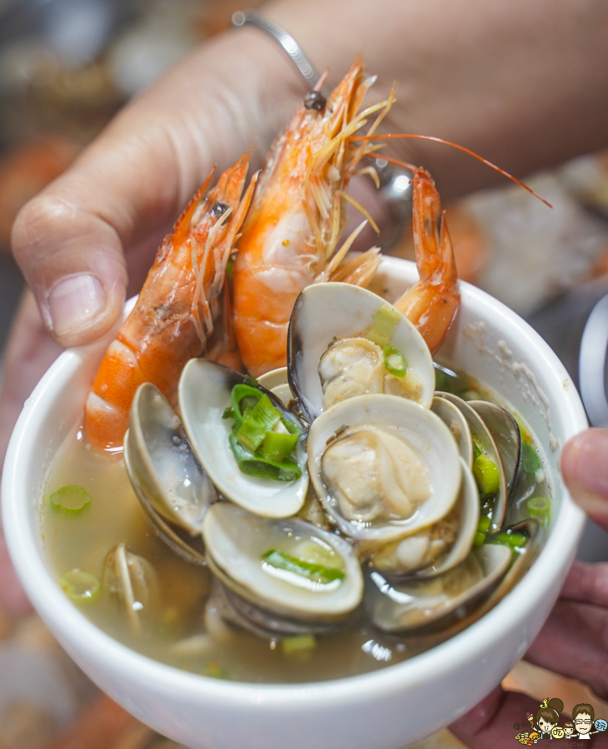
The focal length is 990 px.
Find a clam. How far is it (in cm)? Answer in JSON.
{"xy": [166, 473], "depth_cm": 21.8}
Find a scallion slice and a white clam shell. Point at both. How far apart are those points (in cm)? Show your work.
Scallion slice: at (302, 567), depth ≈ 20.9 cm
White clam shell: at (267, 588), depth ≈ 20.2 cm
Gap in the image plane ≈ 0.8 cm
Depth gap = 20.9 − 20.2 = 0.7 cm
Distance = √(gap in the image plane² + depth gap²) = √(0.8² + 0.7²) = 1.1 cm
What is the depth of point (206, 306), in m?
0.26
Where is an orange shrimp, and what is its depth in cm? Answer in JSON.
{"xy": [301, 217], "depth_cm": 26.9}
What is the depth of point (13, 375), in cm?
37.8
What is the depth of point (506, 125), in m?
0.40
